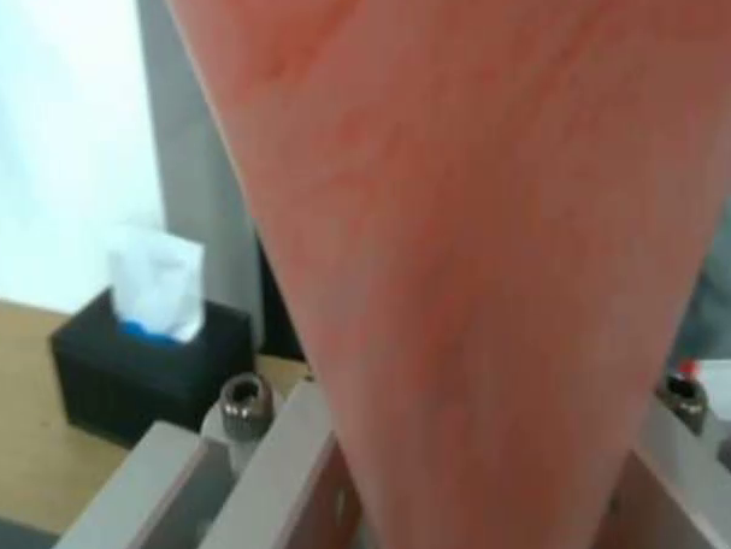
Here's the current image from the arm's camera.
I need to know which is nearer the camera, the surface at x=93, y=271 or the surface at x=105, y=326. the surface at x=105, y=326
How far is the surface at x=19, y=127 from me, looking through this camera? approx. 79.0 cm
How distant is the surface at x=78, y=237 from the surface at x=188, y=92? approx. 22.6 cm
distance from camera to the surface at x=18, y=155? approx. 80.9 cm
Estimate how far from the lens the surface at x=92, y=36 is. approx. 70.9 cm
